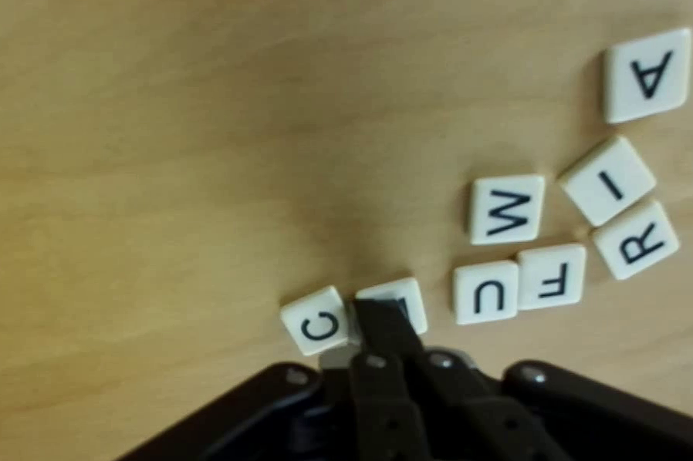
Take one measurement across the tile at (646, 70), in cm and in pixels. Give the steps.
Actual size ≈ 1.9 cm
Edge pixels: (639, 39), (657, 112)
Apparent size = sqrt((657 - 639)^2 + (112 - 39)^2) = 75 px
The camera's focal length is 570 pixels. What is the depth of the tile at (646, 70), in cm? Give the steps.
Distance from the camera = focal length * actual size / apparent size = 570 * 1.9 / 75 = 14.4 cm
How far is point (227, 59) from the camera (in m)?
0.14
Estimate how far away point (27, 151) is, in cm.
14.9
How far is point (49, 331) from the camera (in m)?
0.18
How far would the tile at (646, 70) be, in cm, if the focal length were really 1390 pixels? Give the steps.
Distance from the camera = focal length * actual size / apparent size = 1390 * 1.9 / 75 = 35.2 cm
